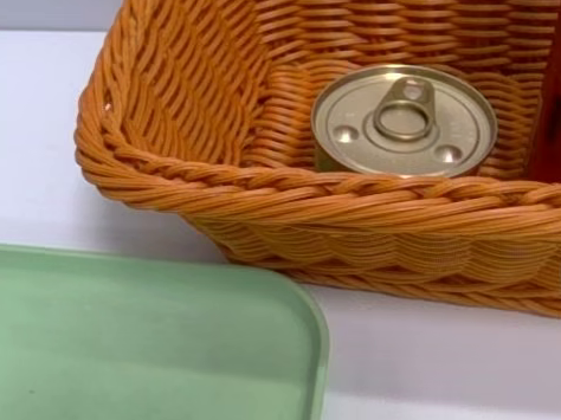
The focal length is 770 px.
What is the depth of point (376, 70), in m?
0.30
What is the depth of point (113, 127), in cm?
23.7
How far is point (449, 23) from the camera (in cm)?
34.1
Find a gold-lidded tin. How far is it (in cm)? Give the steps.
Pixel: (404, 120)
Edges: (311, 120), (495, 120)
Span in pixels = 495 - 311 = 184 px
True span ~ 6.6 cm
Depth = focal length * true span / span in pixels = 770 * 6.6 / 184 = 27.6 cm
